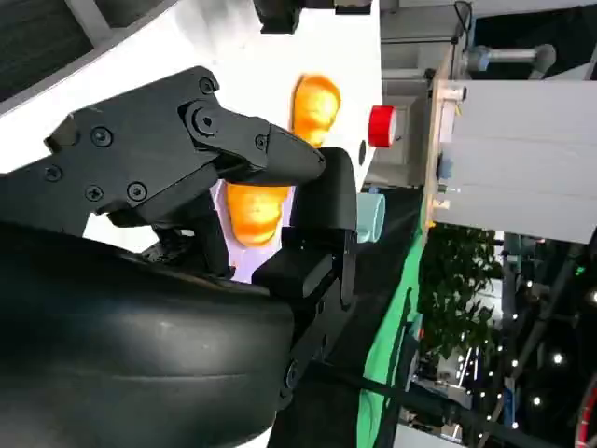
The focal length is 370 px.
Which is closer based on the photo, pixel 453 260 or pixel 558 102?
pixel 558 102

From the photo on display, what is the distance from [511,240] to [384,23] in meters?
3.529

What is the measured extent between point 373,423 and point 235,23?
0.884 m

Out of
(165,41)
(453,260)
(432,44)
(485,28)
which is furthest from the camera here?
(453,260)

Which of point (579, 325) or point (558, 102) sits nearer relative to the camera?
point (558, 102)

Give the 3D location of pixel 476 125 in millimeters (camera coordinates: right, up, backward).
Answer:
(943, 543, -1931)

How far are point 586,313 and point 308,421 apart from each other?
476.3cm

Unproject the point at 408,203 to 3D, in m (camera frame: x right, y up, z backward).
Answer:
(0.360, 0.081, -1.206)

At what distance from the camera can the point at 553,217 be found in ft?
7.007

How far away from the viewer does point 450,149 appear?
2052 mm

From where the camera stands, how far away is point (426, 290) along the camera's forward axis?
3.939 meters

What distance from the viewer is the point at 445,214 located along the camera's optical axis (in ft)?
7.681

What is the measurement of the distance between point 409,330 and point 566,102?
1361 mm

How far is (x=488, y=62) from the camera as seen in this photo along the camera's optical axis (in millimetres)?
1904

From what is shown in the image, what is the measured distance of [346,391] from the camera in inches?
33.02

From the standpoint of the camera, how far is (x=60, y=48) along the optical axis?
0.874 m

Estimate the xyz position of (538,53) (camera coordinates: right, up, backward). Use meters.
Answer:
(1.257, 0.912, -1.895)

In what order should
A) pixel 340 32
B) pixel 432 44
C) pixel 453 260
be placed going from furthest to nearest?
1. pixel 453 260
2. pixel 432 44
3. pixel 340 32

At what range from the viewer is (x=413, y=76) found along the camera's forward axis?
1705mm

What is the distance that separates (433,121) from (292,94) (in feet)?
4.733

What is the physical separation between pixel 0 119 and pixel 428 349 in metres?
4.565

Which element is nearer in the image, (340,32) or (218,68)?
(218,68)

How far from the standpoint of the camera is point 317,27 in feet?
1.572
